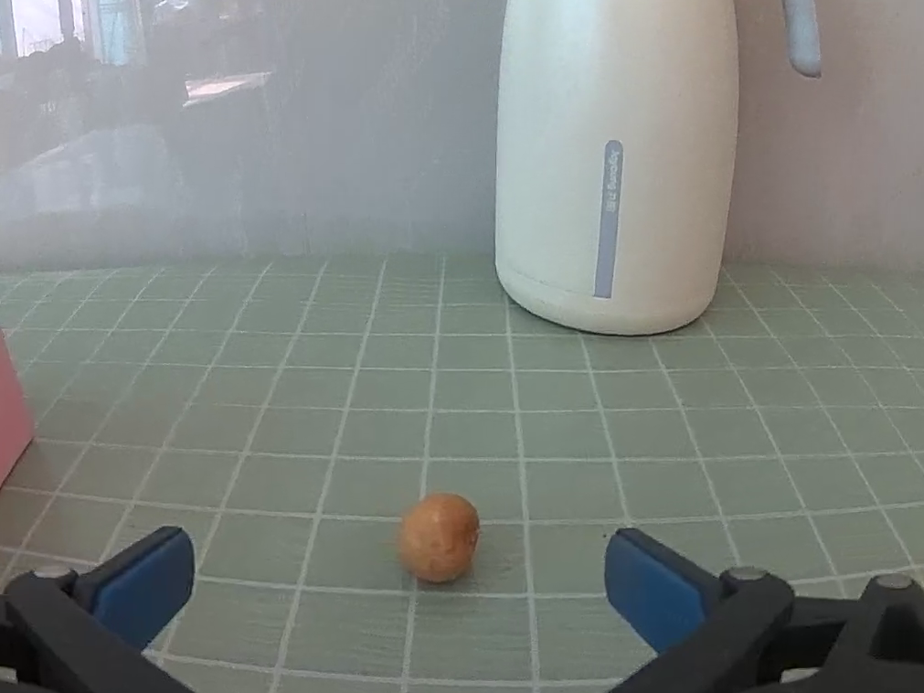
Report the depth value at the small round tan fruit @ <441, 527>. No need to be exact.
193 mm.
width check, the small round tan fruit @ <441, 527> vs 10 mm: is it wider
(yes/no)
yes
